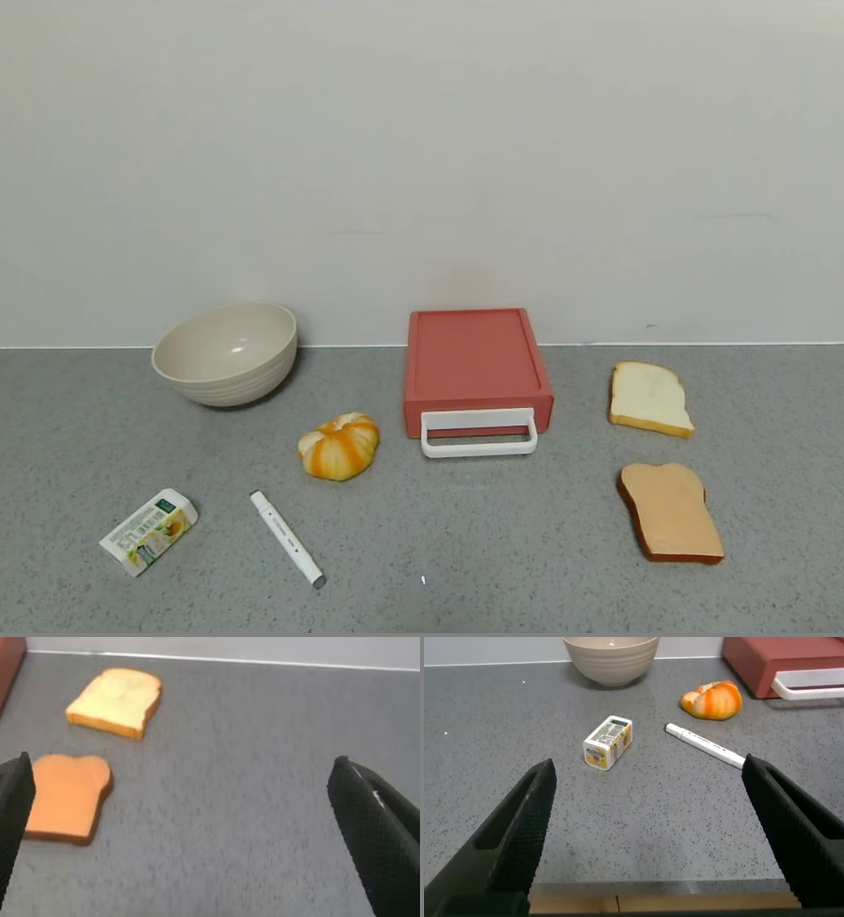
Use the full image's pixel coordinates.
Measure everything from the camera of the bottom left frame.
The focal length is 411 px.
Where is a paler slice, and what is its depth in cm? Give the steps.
Pixel: (115, 700)
Opposite edges: (83, 692), (154, 708)
Size in the image = sqrt((154 - 83)^2 + (708 - 692)^2) = 73 px
True size: about 9.4 cm
Distance from the camera = focal length * true size / size in the image = 411 * 9.4 / 73 = 52.9 cm
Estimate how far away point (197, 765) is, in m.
0.473
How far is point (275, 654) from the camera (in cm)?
57.1
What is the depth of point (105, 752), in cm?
48.5
